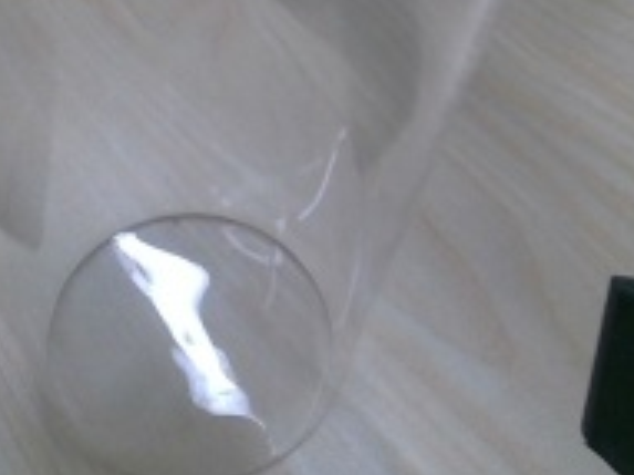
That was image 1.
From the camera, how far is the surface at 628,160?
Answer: 194mm
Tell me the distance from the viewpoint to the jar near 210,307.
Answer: 155mm
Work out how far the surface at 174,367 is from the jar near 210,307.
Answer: 16mm
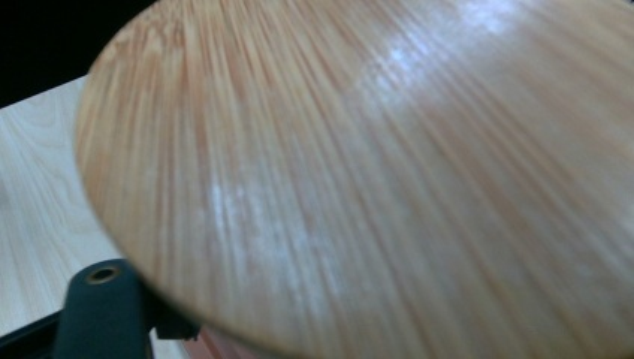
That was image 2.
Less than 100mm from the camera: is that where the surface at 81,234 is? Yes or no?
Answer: no
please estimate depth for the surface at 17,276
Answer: 251mm
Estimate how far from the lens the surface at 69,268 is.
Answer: 252mm
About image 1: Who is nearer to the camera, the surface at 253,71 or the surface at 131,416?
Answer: the surface at 131,416
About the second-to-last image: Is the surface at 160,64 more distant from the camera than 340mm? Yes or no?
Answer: no
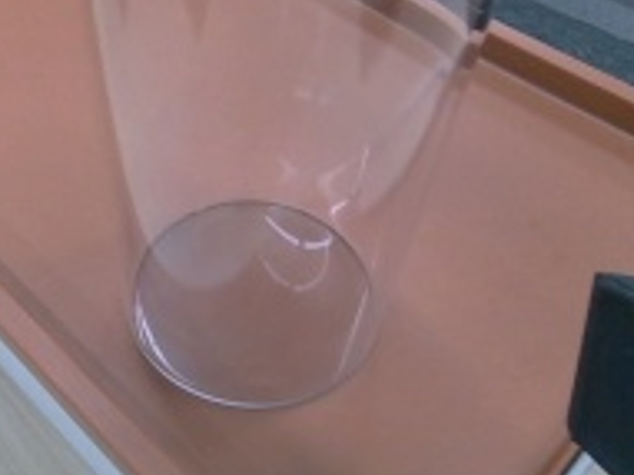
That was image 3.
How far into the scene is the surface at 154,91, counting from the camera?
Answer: 105mm
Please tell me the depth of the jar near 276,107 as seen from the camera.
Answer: 103mm
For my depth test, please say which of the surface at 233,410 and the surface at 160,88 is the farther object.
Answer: the surface at 233,410
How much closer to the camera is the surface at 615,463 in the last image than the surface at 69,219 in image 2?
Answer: 184mm
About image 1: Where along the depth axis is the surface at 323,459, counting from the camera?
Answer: 141mm
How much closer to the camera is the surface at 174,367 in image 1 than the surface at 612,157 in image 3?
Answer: 79mm
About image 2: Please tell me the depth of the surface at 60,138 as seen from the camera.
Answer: 341mm
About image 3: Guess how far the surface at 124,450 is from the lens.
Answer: 143mm
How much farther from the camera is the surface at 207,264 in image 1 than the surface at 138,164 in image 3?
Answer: 39mm
